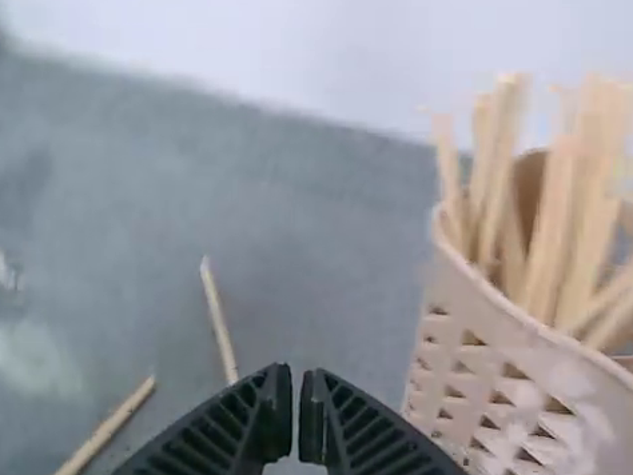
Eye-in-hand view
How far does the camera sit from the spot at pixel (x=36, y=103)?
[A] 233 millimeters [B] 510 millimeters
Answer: [B]
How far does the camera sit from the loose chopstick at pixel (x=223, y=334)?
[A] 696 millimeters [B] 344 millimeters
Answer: [B]
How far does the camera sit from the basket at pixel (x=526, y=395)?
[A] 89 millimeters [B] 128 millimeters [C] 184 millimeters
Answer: [C]
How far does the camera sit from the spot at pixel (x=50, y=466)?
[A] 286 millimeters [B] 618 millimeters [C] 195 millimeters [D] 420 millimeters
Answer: [A]
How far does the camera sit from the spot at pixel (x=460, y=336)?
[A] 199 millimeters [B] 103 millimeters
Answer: [A]
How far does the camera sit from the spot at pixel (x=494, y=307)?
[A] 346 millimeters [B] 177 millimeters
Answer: [B]
